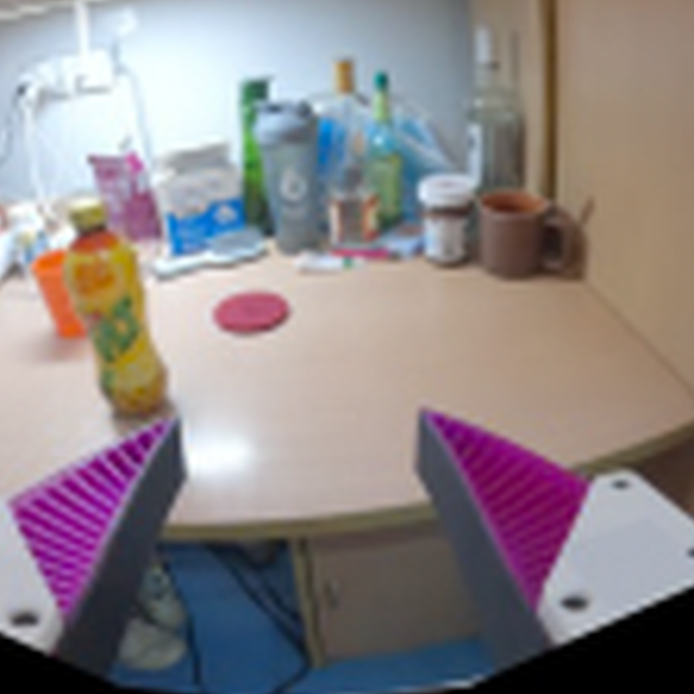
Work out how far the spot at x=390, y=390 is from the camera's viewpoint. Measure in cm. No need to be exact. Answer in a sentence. The estimated depth of the spot at x=390, y=390 from the camera is 53 centimetres.
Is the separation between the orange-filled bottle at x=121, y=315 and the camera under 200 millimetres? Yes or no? no
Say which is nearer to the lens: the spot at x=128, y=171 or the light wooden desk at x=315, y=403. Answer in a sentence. Of the spot at x=128, y=171 and the light wooden desk at x=315, y=403, the camera is closer to the light wooden desk at x=315, y=403.
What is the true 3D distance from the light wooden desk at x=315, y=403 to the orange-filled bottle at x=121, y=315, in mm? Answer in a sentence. distance from the light wooden desk at x=315, y=403 to the orange-filled bottle at x=121, y=315 is roughly 196 millimetres
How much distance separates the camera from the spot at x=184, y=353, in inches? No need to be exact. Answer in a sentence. The distance from the camera to the spot at x=184, y=353 is 23 inches.
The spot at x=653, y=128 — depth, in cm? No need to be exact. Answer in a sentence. From where the picture was taken, the spot at x=653, y=128 is about 46 centimetres away.
